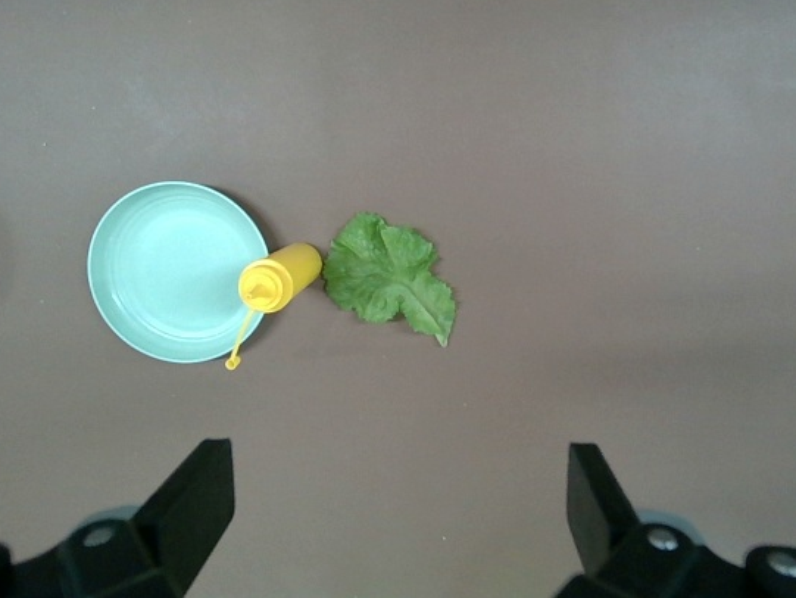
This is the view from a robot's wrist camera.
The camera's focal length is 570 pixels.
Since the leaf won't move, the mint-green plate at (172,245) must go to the right in the image to meet it.
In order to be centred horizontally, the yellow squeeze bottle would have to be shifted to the right.
